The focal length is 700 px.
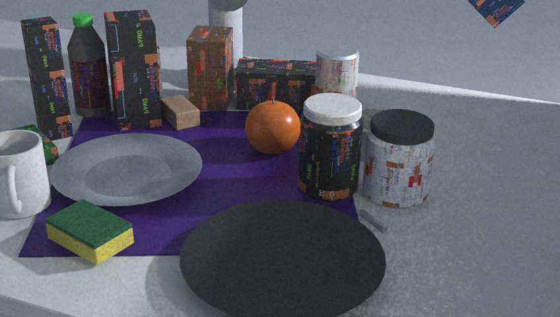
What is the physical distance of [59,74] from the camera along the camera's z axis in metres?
1.024

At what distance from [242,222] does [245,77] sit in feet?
1.185

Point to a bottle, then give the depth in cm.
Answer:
(88,69), 109.4 cm

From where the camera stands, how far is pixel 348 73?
1.063m

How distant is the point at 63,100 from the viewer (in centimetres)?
104.4

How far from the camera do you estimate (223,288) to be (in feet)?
2.442

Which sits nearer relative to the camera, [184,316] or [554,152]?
[184,316]

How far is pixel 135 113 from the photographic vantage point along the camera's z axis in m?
1.085

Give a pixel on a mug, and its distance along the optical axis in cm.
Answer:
[22, 174], 84.8 cm

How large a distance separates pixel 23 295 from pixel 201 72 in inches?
19.93

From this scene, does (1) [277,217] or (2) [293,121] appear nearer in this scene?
(1) [277,217]

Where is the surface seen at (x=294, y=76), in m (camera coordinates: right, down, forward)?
(0.024, -0.134, 1.138)

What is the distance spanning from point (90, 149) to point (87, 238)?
9.83 inches

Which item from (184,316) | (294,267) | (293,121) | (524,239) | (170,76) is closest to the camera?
(184,316)

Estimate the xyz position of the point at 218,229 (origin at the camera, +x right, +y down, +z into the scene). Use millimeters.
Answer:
(-74, 85, 835)

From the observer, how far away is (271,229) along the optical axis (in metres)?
0.851

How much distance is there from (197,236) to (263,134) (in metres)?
0.226

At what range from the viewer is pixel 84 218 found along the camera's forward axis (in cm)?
82.1

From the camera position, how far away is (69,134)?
1.073 m

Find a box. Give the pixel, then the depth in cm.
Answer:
(210, 67), 113.2 cm
